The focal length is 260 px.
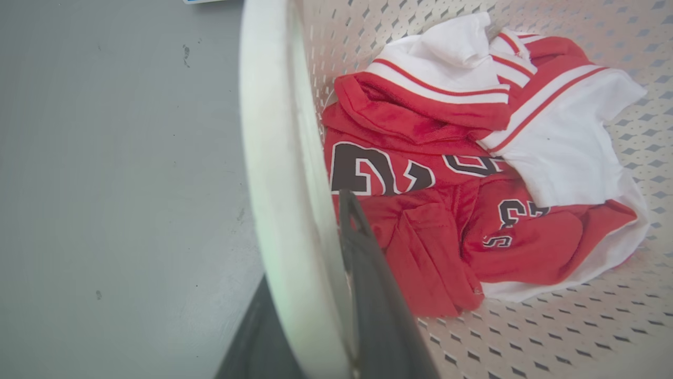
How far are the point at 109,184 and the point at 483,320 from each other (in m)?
0.33

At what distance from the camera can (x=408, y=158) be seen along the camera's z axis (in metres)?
0.21

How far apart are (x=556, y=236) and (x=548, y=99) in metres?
0.11

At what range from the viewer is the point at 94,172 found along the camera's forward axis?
0.23m

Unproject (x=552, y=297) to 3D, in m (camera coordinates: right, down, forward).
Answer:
(0.169, 0.090, 0.194)

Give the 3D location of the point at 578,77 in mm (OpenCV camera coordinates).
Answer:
(192, -81, 194)

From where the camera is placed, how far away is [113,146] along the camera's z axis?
231 millimetres

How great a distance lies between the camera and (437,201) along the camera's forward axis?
0.20 metres

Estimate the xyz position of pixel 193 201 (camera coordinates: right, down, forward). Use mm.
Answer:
(-127, 18, 231)

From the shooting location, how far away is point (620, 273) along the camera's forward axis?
0.669 feet

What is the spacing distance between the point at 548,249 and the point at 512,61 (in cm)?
14.9

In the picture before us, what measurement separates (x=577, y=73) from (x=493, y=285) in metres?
0.18

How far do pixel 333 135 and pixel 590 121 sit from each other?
0.21 meters

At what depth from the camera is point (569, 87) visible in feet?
0.64

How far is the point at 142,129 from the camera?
0.23 metres

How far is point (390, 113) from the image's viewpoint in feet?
0.67

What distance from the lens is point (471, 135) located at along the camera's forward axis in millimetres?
207

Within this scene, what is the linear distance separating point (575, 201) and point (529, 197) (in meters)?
0.04
